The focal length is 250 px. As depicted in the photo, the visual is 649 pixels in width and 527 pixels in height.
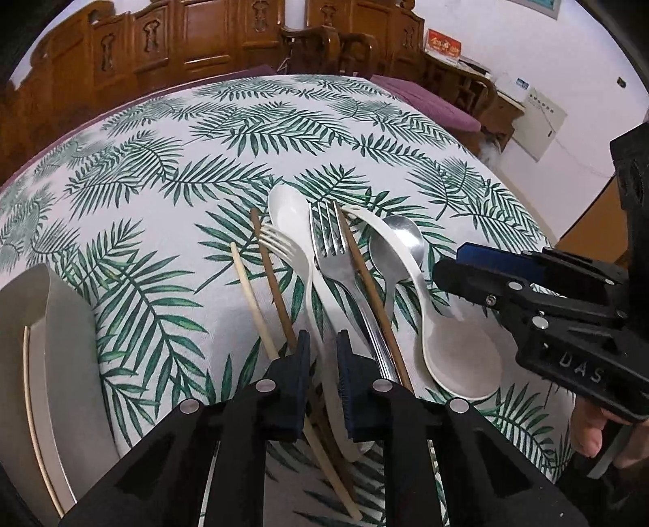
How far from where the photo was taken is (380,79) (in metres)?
0.87

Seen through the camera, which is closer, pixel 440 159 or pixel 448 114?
pixel 440 159

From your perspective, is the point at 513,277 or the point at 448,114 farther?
the point at 448,114

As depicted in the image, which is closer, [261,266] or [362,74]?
[261,266]

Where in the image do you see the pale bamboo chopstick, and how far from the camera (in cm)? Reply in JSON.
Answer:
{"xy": [257, 310], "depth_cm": 14.8}

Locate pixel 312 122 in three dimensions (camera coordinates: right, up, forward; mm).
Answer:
(-15, 208, 292)

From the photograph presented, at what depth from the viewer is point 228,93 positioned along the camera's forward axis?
1.116 feet

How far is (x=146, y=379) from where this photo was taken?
112 mm

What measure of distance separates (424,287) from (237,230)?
0.14 metres

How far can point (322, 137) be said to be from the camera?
0.27m

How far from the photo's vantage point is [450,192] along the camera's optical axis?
0.820 ft

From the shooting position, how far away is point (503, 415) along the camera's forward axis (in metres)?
0.13

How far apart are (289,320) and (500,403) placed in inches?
6.53

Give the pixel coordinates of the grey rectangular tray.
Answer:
(69, 345)

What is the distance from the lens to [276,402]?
0.238ft

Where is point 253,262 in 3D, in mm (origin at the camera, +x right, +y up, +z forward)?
(-48, 9, 165)

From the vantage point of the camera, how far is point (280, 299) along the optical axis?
15.2 centimetres

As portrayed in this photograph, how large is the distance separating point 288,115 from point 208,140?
122 millimetres

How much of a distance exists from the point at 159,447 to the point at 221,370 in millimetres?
81

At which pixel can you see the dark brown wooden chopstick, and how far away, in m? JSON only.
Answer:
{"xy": [276, 292], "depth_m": 0.155}
